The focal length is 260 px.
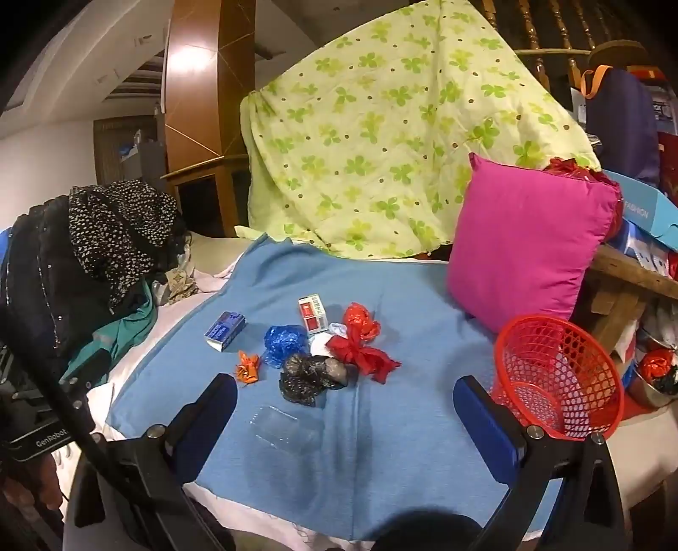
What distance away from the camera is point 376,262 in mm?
899

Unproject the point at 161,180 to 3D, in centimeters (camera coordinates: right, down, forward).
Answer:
(-94.9, -61.6, 101.0)

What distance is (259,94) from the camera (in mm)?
958

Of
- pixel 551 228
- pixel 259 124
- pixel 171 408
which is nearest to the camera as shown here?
pixel 551 228

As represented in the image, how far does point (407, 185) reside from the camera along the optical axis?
1002 millimetres

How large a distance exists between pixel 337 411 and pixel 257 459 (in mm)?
145

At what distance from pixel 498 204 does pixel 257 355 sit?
57.1 centimetres

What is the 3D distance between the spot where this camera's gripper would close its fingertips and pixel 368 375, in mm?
328

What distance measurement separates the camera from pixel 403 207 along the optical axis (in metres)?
1.00

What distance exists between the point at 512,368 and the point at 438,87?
97.9 cm

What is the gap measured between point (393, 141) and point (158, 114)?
168.77 inches

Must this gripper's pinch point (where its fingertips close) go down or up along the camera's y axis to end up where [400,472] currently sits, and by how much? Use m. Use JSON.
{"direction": "down", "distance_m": 0.199}

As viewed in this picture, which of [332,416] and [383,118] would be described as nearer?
[332,416]

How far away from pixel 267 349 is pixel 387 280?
1.352ft

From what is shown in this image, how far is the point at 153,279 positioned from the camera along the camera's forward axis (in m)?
0.75

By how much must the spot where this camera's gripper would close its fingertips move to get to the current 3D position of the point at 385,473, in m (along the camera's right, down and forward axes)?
(0.056, 0.199, 0.163)

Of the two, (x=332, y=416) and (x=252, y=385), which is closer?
(x=332, y=416)

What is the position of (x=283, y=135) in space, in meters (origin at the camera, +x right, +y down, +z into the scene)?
(-0.275, -0.754, 1.013)

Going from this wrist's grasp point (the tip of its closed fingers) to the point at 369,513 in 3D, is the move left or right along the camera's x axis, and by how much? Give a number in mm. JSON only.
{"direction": "right", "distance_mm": 32}

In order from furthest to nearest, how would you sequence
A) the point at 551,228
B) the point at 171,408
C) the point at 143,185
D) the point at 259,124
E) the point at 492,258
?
the point at 259,124 > the point at 143,185 > the point at 492,258 > the point at 171,408 > the point at 551,228

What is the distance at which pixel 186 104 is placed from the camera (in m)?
0.82

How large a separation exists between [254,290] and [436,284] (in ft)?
1.79

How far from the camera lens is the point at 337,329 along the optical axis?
0.50 metres

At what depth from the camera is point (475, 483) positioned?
0.831ft

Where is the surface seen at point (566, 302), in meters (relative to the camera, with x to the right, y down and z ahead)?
(0.383, 0.007, 0.324)

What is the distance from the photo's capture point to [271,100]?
958mm

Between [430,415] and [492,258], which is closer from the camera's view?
[430,415]
